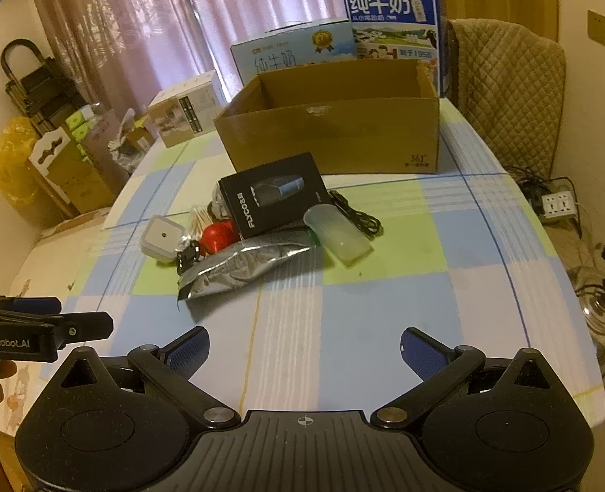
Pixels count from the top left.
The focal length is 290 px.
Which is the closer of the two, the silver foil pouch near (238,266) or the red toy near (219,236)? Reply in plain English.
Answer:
Weighing the silver foil pouch near (238,266) against the red toy near (219,236) for camera distance, the nearer is the silver foil pouch.
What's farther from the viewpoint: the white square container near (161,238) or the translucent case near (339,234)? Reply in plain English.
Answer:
Of the pair the white square container near (161,238) and the translucent case near (339,234), the one farther out is the white square container.
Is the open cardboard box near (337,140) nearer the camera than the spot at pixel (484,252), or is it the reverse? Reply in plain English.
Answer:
When the open cardboard box near (337,140) and the spot at pixel (484,252) are compared by distance to the camera, the closer is the spot at pixel (484,252).
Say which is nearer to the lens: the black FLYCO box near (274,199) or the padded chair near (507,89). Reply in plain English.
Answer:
Between the padded chair near (507,89) and the black FLYCO box near (274,199), the nearer to the camera turns out to be the black FLYCO box.
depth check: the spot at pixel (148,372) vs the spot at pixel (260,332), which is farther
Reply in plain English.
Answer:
Between the spot at pixel (148,372) and the spot at pixel (260,332), the greater distance from the camera belongs to the spot at pixel (260,332).
